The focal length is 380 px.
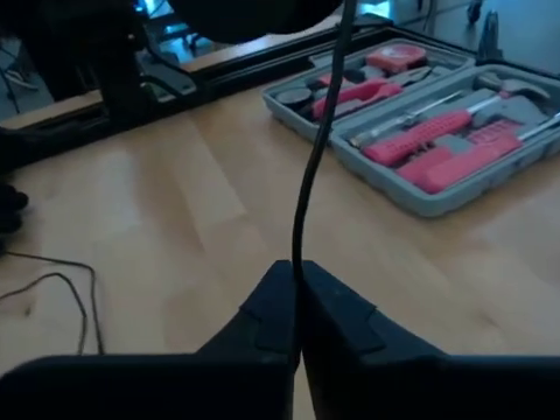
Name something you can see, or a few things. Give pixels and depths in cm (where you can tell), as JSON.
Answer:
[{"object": "tool tray", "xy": [443, 128], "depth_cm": 32.6}, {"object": "wire", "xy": [310, 173]}]

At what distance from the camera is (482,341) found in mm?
206

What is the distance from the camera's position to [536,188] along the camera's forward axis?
28.7 cm

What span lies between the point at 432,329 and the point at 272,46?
47.0 centimetres

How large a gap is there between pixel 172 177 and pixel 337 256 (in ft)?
0.622

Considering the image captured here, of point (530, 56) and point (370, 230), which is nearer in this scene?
point (370, 230)

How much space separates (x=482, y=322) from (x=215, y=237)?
18.6 centimetres

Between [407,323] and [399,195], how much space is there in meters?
0.097

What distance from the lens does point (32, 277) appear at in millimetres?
290

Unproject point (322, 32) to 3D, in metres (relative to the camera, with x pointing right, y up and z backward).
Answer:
(0.061, 0.260, -0.558)

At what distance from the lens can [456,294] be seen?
22.9 cm

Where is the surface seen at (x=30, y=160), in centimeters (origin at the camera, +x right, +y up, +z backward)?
(-29.5, 5.9, -43.2)

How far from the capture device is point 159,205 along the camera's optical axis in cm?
33.6

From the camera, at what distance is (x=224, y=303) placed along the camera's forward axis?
24.7 centimetres

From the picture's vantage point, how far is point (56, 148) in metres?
0.438

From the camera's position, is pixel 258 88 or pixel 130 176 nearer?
pixel 130 176

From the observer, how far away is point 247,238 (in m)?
0.289

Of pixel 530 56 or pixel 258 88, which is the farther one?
pixel 530 56
